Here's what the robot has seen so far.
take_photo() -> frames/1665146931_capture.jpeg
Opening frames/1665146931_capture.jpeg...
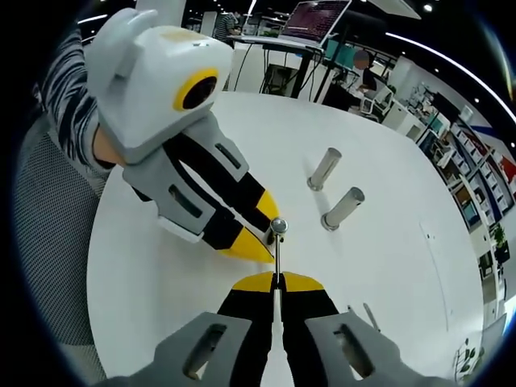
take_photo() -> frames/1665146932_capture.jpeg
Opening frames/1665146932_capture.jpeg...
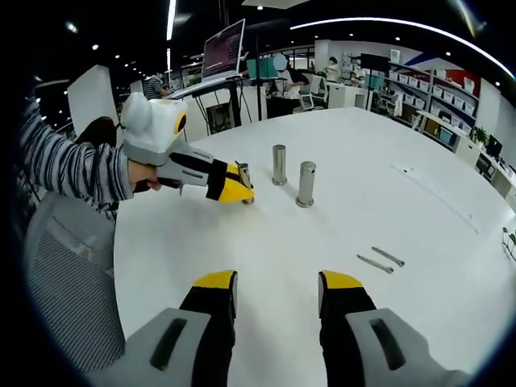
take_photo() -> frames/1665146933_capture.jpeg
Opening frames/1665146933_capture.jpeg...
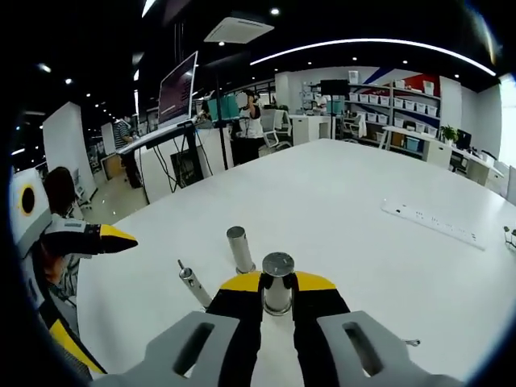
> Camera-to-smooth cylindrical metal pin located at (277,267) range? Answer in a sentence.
Judging by eye, the smooth cylindrical metal pin located at (277,267) is 10.4 cm from the camera.
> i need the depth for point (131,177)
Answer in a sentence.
The scene depth at point (131,177) is 245.2 cm.
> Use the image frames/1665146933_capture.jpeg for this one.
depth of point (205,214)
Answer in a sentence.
The distance between the lens and point (205,214) is 31.6 cm.
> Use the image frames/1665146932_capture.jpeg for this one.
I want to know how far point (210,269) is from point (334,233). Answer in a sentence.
The real-world distance between point (210,269) and point (334,233) is approximately 15.6 cm.
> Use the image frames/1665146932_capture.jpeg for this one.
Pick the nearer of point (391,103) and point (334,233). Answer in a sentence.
For point (391,103) versus point (334,233), closer to the camera is point (334,233).
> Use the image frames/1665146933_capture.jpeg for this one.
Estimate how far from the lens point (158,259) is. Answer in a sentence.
Point (158,259) sits 21.2 cm from the camera.
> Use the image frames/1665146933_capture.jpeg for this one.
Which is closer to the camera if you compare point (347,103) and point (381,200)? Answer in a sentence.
Depth-wise, of point (347,103) and point (381,200), the nearer is point (381,200).
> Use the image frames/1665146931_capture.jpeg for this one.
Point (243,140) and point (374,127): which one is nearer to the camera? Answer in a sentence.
Looking at point (243,140) and point (374,127), what sits nearer the lens is point (243,140).
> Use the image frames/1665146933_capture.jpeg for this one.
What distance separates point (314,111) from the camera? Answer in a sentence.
The distance from the camera to point (314,111) is 409.2 cm.
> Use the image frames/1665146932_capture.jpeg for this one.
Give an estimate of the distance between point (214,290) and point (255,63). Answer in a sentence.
The actual distance between point (214,290) and point (255,63) is close to 193.5 cm.
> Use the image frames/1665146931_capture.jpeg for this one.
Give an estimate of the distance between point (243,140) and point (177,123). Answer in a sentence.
A straight line from point (243,140) to point (177,123) would be 19.3 cm long.
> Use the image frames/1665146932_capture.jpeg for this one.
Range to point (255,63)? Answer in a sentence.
The scene depth at point (255,63) is 136.8 cm.
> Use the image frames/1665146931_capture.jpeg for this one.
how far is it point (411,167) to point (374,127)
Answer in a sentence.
The direct distance between point (411,167) and point (374,127) works out to 20.4 cm.
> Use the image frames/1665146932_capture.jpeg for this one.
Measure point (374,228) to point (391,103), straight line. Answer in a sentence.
As the crow flies, point (374,228) to point (391,103) is 477.9 cm.
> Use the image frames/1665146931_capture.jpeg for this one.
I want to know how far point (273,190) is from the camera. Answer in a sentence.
Point (273,190) has a depth from the camera of 22.2 cm.
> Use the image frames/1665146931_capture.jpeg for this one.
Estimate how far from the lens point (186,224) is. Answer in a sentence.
Measured from the camera, point (186,224) is 9.4 cm away.
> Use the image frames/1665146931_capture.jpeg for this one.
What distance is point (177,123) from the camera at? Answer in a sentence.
The range from the camera to point (177,123) is 8.3 cm.
